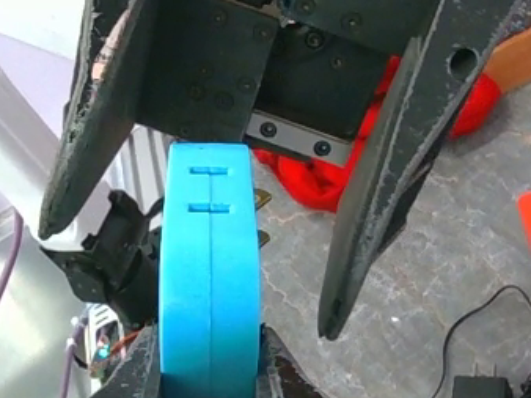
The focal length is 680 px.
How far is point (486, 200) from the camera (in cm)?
56.6
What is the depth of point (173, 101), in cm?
22.8
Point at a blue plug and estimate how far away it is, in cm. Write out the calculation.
Position in the image: (209, 324)
Edge pixels: (159, 318), (261, 320)
Size in the image = √((261 - 159)² + (320 - 318)²) = 102 px
Real size ≈ 1.7 cm
Depth = focal length · real size / size in the image = 680 · 1.7 / 102 = 11.3 cm
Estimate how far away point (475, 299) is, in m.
0.519
